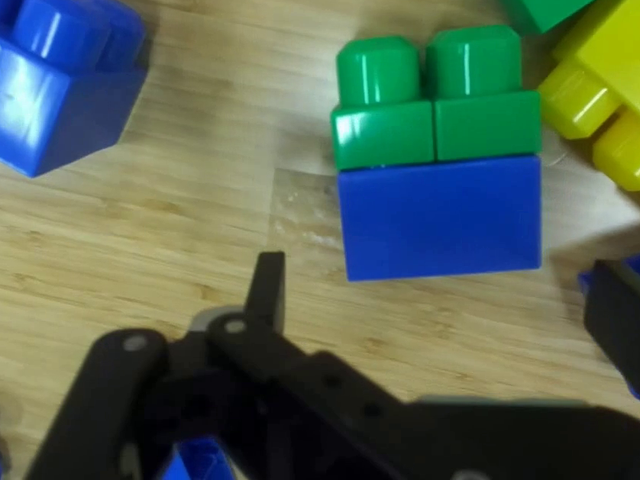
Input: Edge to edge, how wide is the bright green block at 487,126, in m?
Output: 0.019 m
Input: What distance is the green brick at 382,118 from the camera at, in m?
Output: 0.179 m
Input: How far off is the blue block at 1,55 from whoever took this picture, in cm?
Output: 18.2 cm
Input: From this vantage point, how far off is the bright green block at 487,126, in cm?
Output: 17.7 cm
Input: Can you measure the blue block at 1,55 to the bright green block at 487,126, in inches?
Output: 6.2 in
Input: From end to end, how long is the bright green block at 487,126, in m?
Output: 0.033 m
